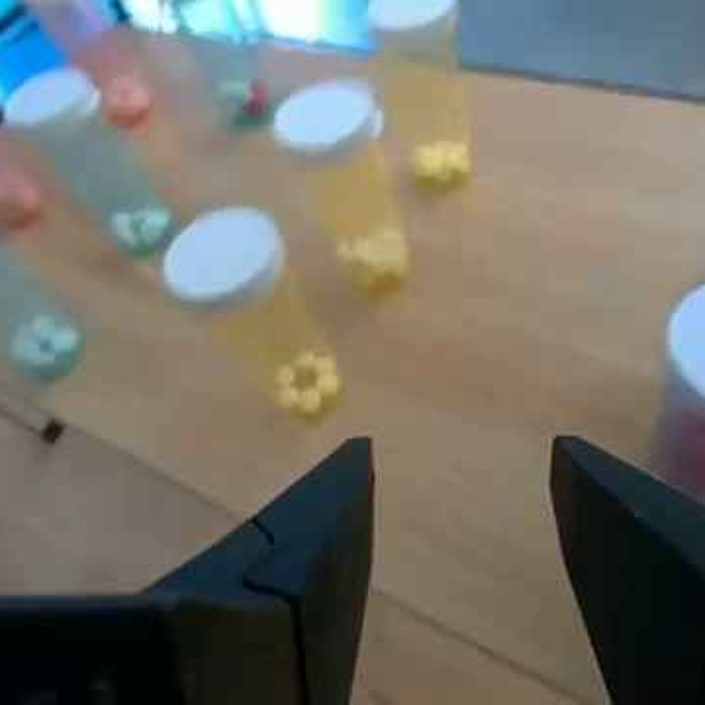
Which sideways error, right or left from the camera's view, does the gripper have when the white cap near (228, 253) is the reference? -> right
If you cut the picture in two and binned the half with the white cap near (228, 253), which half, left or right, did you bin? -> left
